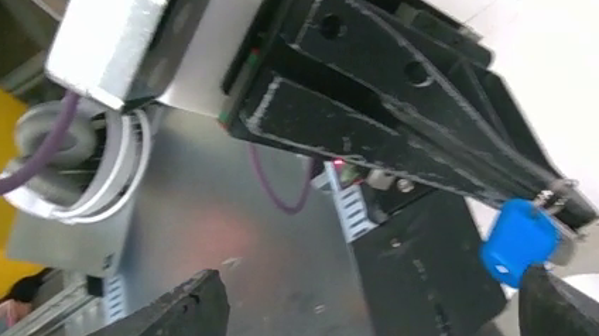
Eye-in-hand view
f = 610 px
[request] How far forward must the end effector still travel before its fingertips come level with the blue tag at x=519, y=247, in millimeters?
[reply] 41 mm.
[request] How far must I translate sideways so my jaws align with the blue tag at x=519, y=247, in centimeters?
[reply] Right by 5.0 cm.
